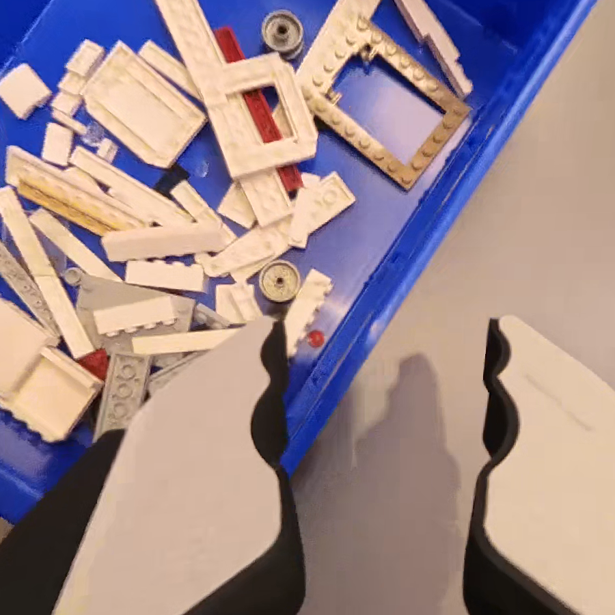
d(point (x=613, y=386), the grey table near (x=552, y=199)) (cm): 9.3
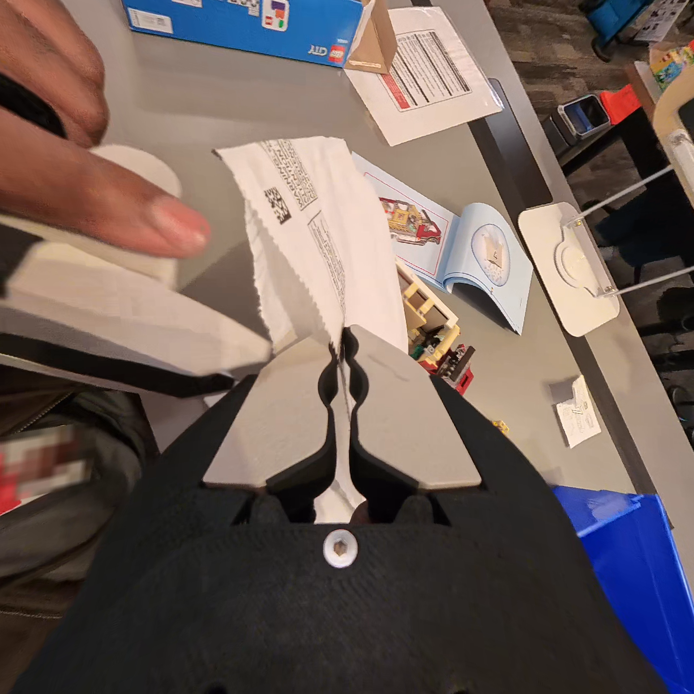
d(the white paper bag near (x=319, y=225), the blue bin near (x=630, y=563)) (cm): 51.5
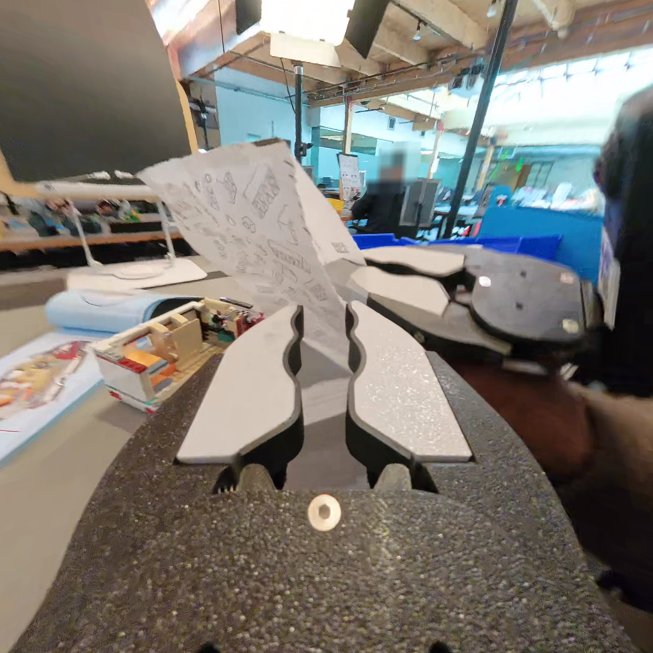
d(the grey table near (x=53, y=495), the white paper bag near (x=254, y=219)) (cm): 24.0
